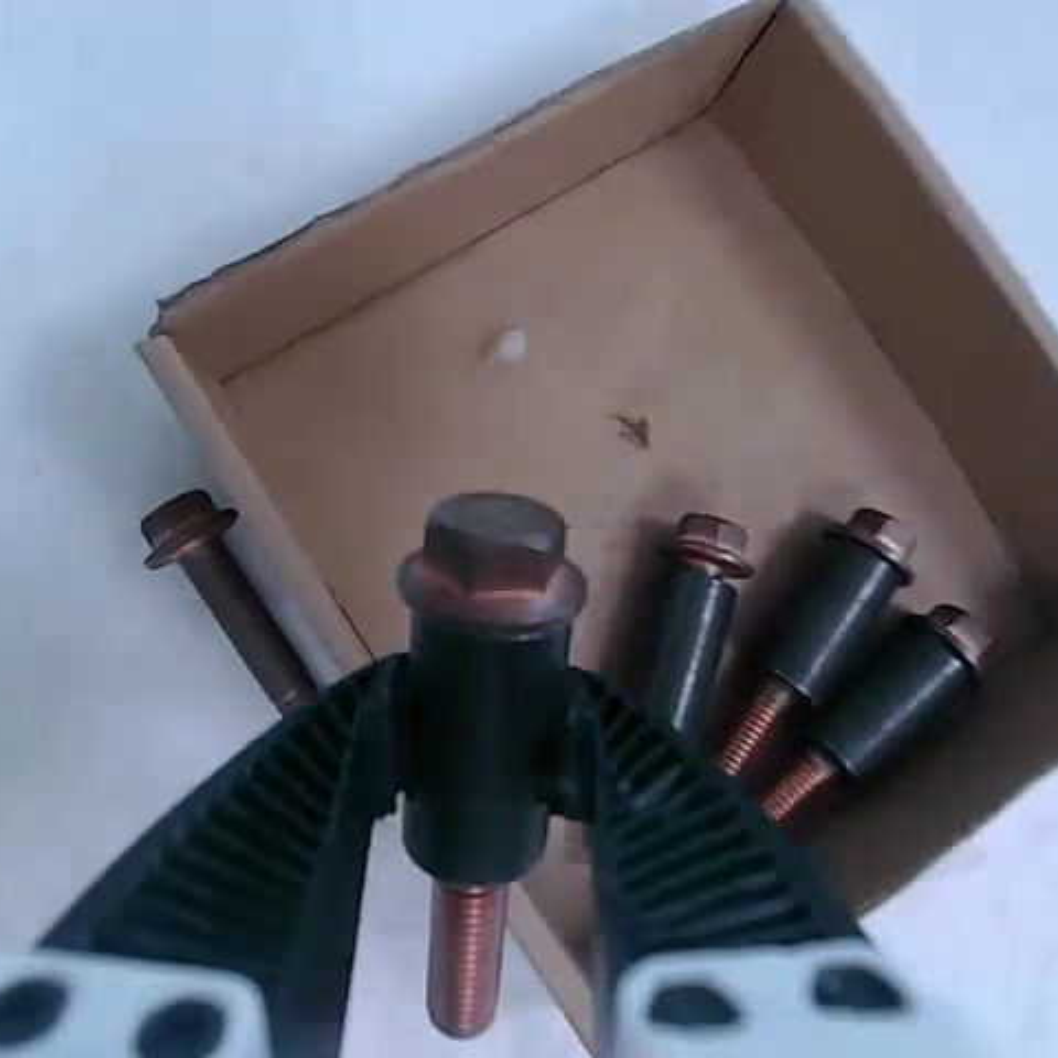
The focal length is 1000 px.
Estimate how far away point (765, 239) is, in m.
0.257
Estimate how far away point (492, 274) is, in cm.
24.5
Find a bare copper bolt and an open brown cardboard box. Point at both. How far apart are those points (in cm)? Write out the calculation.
Bare copper bolt: pixel (230, 607), depth ≈ 21.6 cm
Open brown cardboard box: pixel (450, 208), depth ≈ 21.9 cm
Difference across the image ≈ 9.9 cm
Depth difference = 21.9 − 21.6 = 0.3 cm
Straight-line distance = √(difference across the image² + depth difference²) = √(9.9² + 0.3²) = 9.9 cm
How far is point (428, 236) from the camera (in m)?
0.226
